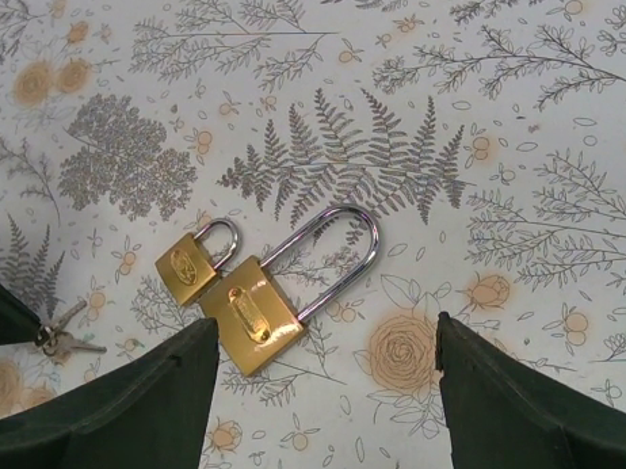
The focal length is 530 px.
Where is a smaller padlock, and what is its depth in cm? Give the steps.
Location: (187, 271)
Edge pixels: (168, 287), (233, 223)
Size in the image = √((233 - 168)² + (287 - 223)²) = 91 px
Real size ≈ 5.6 cm
Depth = focal length · real size / size in the image = 530 · 5.6 / 91 = 32.6 cm
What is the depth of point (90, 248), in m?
0.372
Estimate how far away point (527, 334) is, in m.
0.271
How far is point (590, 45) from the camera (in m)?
0.290
